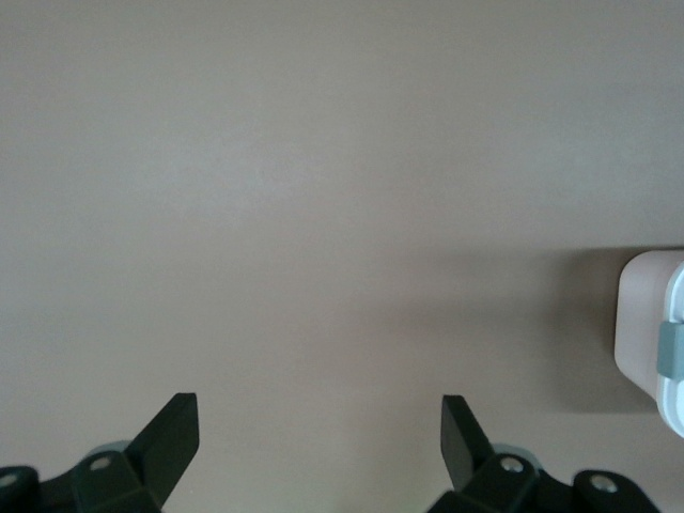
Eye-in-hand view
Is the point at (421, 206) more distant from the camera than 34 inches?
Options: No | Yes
No
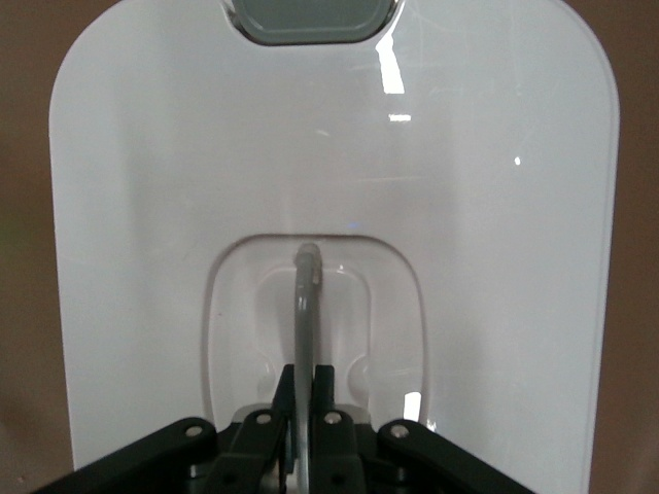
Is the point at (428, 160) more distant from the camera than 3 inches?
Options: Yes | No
Yes
